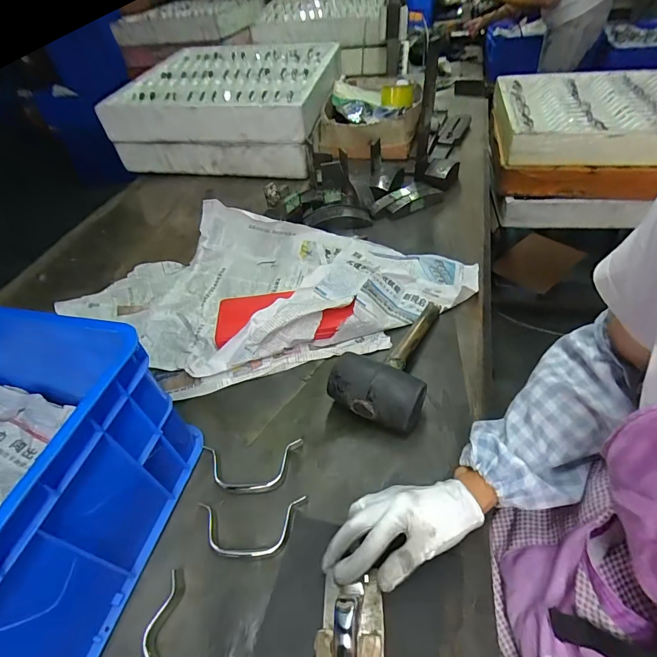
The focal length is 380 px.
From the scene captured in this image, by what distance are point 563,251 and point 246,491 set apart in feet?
5.617

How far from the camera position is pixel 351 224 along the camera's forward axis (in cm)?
81.3

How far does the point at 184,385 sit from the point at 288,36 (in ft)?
4.448

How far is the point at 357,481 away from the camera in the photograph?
0.456 metres

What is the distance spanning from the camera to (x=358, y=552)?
354 millimetres

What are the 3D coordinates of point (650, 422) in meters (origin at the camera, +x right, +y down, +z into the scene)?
(0.199, 0.058, 0.238)

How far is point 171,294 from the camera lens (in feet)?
2.260

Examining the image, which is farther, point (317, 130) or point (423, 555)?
point (317, 130)

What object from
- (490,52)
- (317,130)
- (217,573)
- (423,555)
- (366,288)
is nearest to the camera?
(423,555)

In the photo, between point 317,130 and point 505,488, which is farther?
point 317,130

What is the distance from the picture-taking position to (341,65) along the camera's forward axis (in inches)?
50.92

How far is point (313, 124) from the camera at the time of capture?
1.003 meters

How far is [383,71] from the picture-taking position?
1510 millimetres

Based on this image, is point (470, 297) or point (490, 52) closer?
point (470, 297)

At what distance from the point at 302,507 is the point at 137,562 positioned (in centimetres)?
18.2

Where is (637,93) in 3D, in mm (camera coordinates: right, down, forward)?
(985, -751, 1227)

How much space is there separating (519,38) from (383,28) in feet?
4.548

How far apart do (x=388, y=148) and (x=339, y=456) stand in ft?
2.728

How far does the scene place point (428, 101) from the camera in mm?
855

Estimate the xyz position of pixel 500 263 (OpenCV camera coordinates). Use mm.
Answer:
(747, -282, 1667)

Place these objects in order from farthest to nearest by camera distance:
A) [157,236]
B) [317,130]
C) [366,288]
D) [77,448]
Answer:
[317,130]
[157,236]
[366,288]
[77,448]

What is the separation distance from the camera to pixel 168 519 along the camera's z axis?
1.450 ft

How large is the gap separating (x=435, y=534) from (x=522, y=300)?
1534mm
